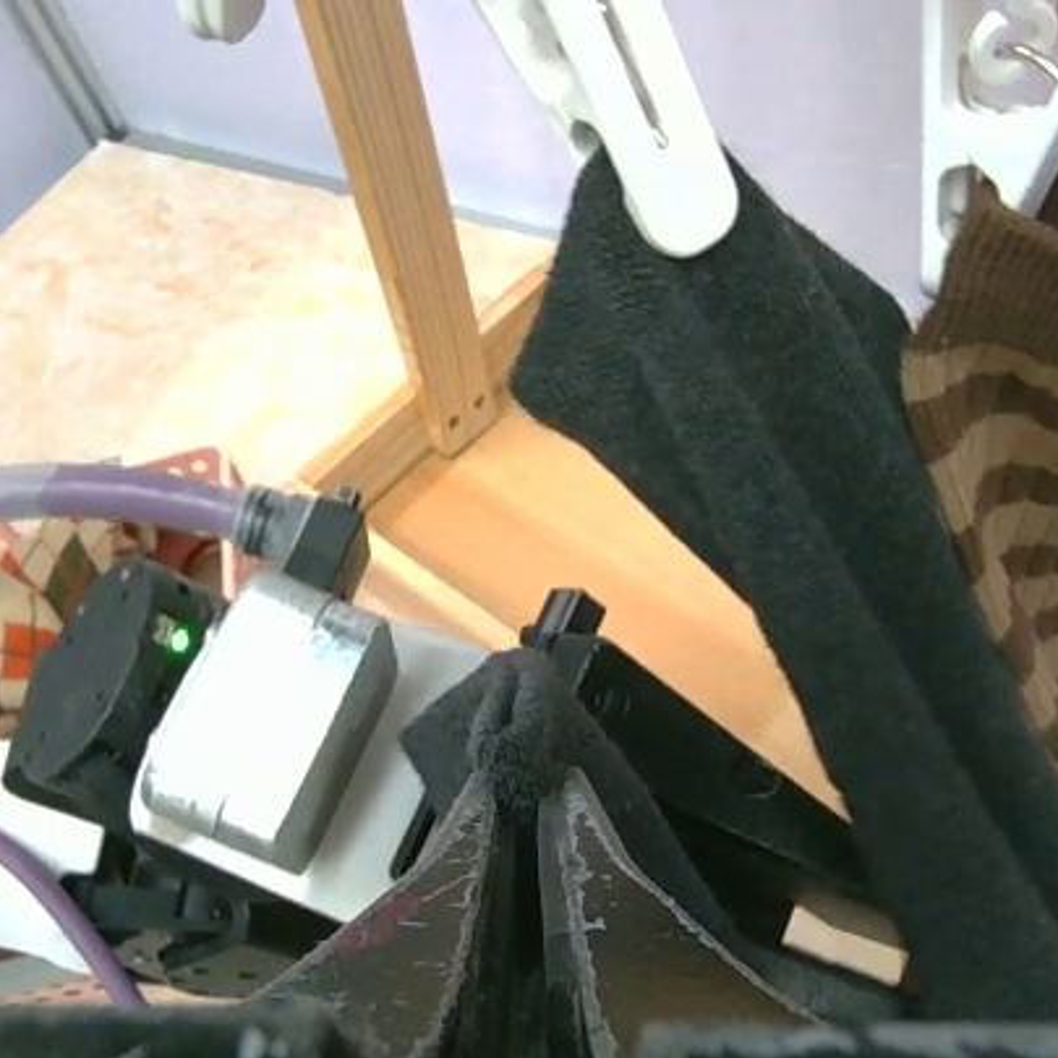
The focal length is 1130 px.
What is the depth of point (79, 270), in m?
0.891
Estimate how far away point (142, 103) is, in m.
0.980
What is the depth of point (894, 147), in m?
0.634
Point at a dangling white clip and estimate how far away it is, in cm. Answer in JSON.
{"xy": [591, 50], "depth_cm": 14.4}
